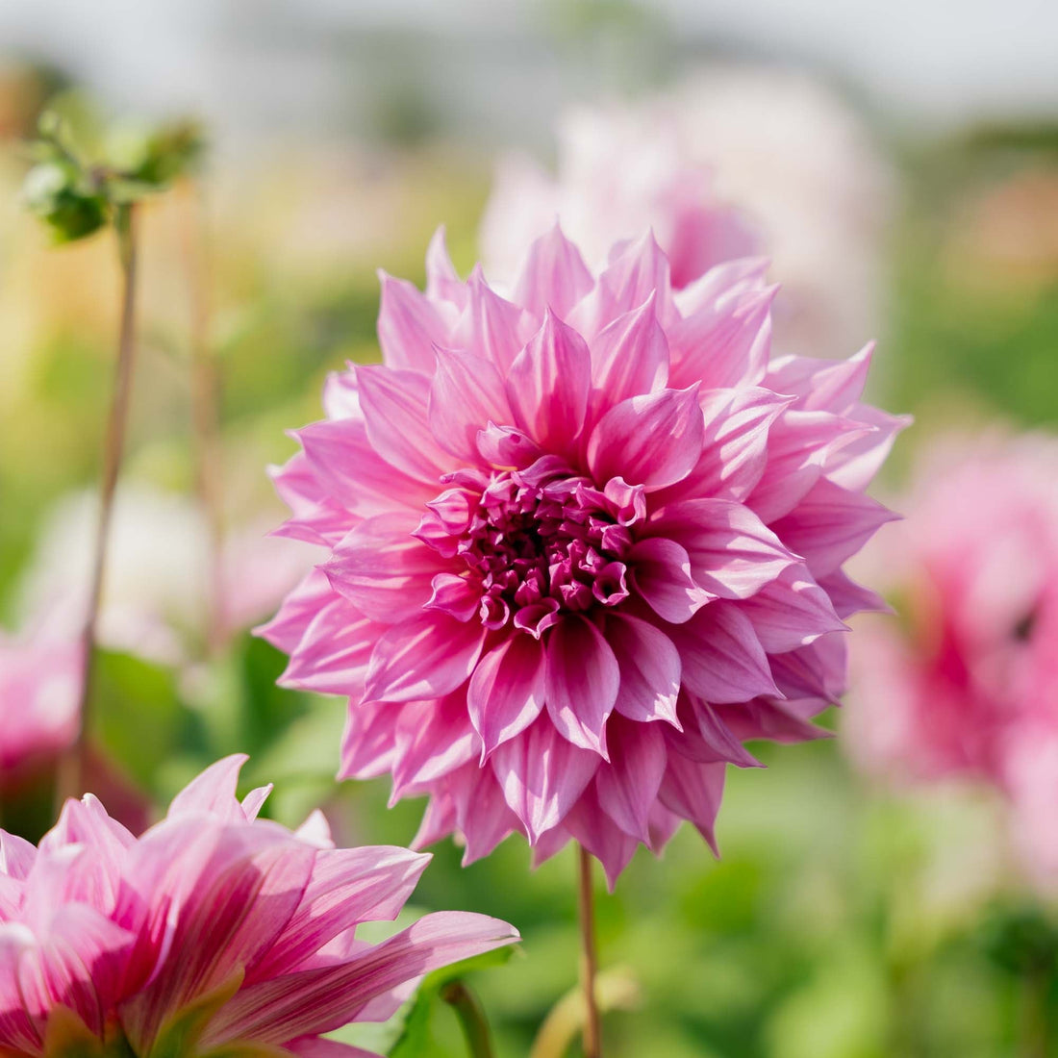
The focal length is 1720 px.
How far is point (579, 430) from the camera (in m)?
0.39
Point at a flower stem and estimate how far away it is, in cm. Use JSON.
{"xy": [109, 484], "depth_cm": 43.1}
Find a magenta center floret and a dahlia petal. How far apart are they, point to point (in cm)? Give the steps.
Magenta center floret: at (532, 543), depth ~ 39.6 cm
Dahlia petal: at (355, 981), depth ~ 34.3 cm
Difference across the image ~ 9.4 cm
Depth difference = 39.6 - 34.3 = 5.3 cm
Distance = sqrt(difference across the image**2 + depth difference**2) = sqrt(9.4**2 + 5.3**2) = 10.8 cm
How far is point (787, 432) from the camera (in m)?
0.37
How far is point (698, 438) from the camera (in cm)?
36.6
